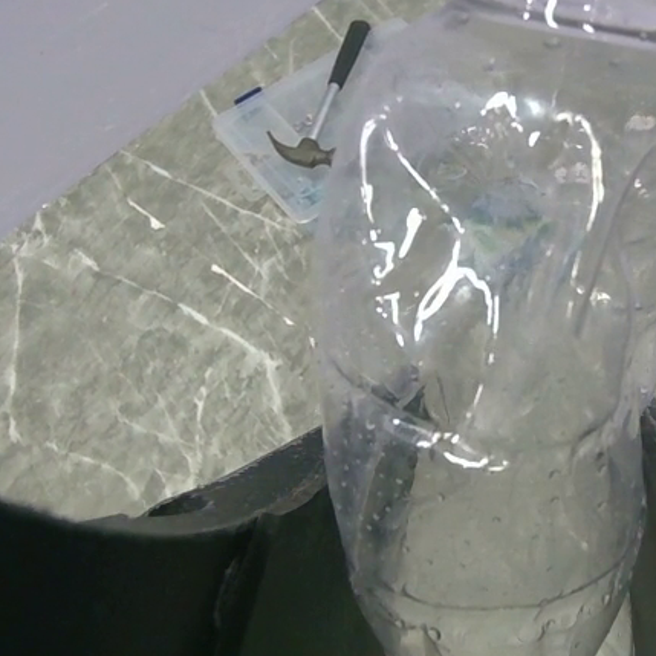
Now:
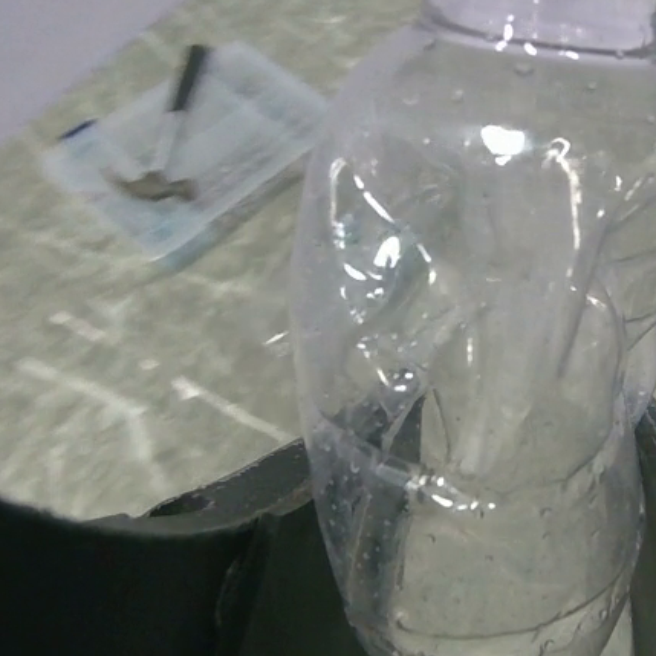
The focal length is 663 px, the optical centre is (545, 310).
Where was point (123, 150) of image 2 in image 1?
[284, 117]
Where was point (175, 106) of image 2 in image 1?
[334, 77]
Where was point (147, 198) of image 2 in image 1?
[302, 163]
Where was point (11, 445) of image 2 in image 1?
[166, 380]
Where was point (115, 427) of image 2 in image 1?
[254, 376]
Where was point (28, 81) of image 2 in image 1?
[210, 49]
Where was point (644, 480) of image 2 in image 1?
on the gripper
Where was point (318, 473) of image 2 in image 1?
on the gripper
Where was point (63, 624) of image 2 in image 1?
on the gripper
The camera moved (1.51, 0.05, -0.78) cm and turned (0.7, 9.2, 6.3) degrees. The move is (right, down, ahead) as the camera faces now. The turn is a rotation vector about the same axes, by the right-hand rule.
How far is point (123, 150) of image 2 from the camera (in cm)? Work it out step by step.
In image 1: (284, 117)
Lens distortion: small
Without the rotation = (284, 117) rotated by (-0.7, -9.2, -6.3) degrees = (131, 148)
Parallax in x = 131 − 123 = 8 px, too small to triangulate
Estimated depth ≈ 52.6 cm
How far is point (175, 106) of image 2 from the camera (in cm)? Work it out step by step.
In image 1: (334, 77)
Lens distortion: small
Without the rotation = (334, 77) rotated by (-0.7, -9.2, -6.3) degrees = (184, 102)
Parallax in x = 184 − 175 = 9 px, too small to triangulate
Estimated depth ≈ 54.1 cm
